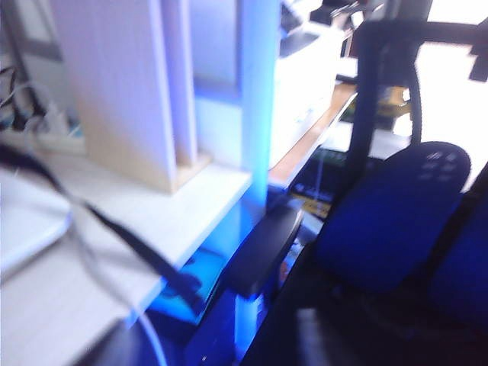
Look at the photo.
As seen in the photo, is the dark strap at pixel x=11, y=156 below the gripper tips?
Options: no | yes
no
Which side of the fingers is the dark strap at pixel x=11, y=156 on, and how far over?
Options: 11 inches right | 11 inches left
11 inches left
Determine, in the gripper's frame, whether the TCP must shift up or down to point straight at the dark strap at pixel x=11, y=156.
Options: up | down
down
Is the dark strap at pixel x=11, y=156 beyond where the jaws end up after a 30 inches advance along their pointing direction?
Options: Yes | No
No
